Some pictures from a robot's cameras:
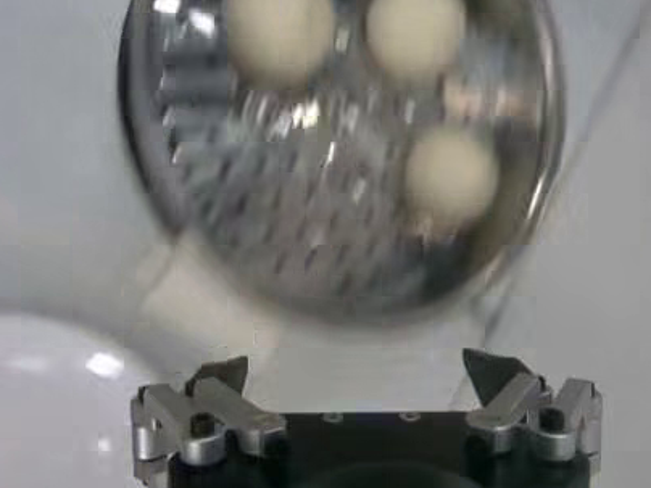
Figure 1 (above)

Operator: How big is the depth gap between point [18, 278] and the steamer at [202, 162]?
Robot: Approximately 9 cm.
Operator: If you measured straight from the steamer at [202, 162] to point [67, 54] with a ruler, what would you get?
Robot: About 20 cm.
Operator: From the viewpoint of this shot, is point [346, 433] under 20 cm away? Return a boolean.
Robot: True
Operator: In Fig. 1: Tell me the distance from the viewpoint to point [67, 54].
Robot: Approximately 44 cm.
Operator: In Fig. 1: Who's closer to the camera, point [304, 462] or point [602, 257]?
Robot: point [304, 462]
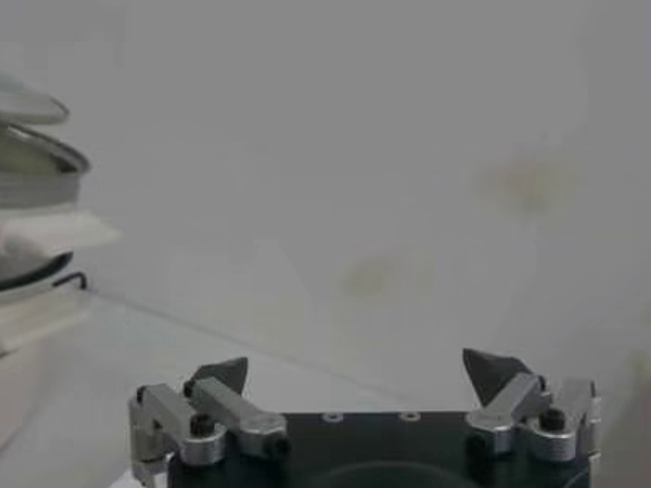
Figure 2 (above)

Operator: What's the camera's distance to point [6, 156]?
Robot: Roughly 48 cm.
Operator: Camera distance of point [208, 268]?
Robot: That's 71 cm.
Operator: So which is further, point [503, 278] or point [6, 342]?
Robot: The more distant is point [503, 278].
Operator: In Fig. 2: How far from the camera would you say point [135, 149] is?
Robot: 70 cm.
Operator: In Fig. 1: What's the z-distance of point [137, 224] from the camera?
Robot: Its depth is about 47 cm.
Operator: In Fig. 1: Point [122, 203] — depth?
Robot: Close to 46 cm.
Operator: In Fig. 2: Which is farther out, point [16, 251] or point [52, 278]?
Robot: Point [52, 278] lies farther out.
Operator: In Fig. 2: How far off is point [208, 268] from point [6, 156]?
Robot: About 29 cm, straight-line.
